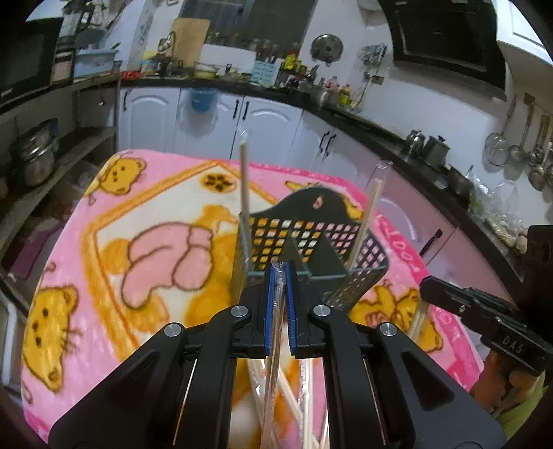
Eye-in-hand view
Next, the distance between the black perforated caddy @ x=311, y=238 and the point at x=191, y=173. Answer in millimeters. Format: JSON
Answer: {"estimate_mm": 367}
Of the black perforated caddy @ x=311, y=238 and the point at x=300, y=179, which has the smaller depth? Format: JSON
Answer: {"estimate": "black perforated caddy @ x=311, y=238"}
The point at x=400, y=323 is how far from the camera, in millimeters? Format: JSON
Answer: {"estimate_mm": 296}
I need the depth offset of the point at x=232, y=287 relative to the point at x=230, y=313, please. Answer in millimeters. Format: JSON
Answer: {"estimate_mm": 191}
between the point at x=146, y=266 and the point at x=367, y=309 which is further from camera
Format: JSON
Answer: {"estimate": "point at x=367, y=309"}
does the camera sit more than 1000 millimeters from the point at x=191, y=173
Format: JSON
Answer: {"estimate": false}
